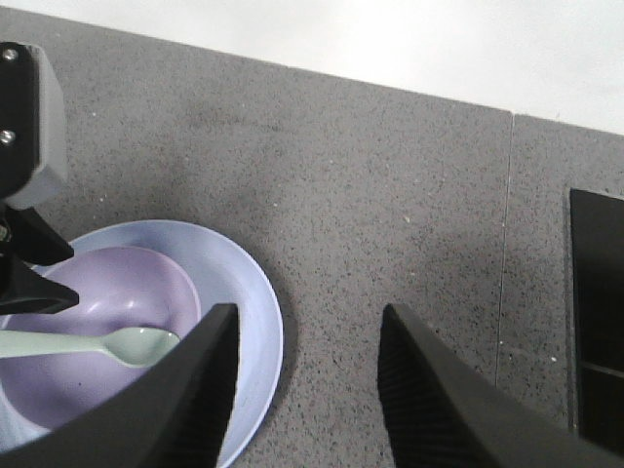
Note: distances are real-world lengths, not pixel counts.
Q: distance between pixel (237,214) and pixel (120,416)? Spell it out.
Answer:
thirty-nine centimetres
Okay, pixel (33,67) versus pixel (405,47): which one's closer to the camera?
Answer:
pixel (33,67)
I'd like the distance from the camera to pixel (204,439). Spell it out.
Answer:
nine centimetres
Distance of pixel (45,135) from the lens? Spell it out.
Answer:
eighteen centimetres
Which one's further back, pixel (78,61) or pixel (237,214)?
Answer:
pixel (78,61)
